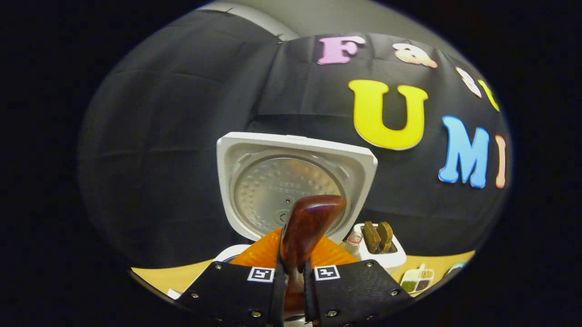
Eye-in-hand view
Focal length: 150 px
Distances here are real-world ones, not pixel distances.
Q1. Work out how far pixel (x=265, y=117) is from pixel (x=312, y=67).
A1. 0.385 m.

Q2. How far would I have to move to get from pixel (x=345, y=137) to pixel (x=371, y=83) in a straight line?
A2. 0.295 m.

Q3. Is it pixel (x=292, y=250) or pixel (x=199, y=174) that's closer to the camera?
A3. Pixel (x=292, y=250).

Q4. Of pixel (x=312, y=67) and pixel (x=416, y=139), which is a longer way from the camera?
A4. Pixel (x=312, y=67).

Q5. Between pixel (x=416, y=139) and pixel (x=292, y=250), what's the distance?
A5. 0.565 m.

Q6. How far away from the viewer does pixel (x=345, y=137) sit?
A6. 0.520 m.

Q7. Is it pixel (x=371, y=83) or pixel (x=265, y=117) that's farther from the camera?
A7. Pixel (x=265, y=117).

